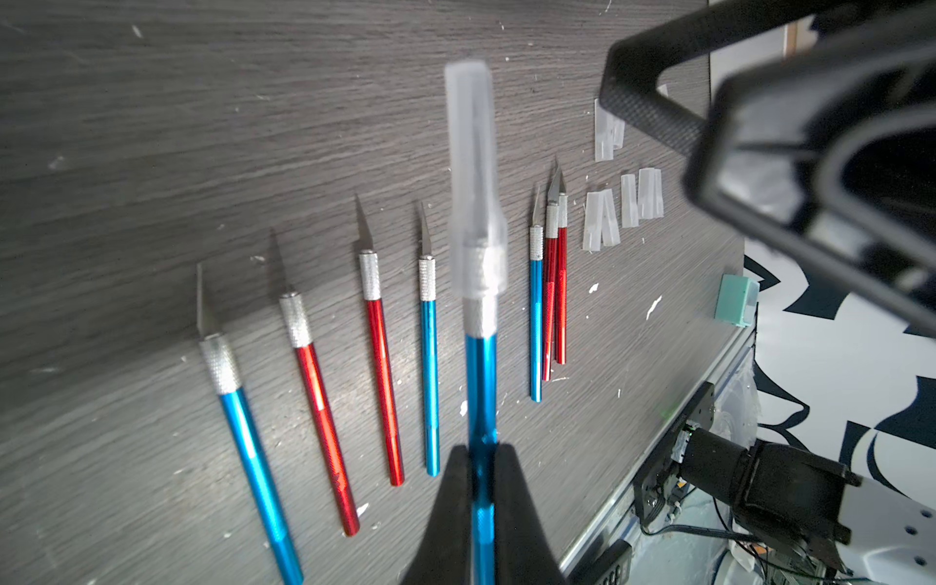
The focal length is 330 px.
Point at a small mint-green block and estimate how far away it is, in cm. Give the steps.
Position in the image: (739, 289)
Endpoints: (733, 324), (741, 276)
Span in pixels = √((741 - 733)² + (324 - 276)²) = 49 px
True span ≈ 6.1 cm
Distance from the camera = focal length · true span / span in pixels = 330 · 6.1 / 49 = 41.1 cm
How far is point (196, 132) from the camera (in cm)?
10.7
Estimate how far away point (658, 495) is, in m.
0.371
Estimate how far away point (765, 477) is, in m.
0.320
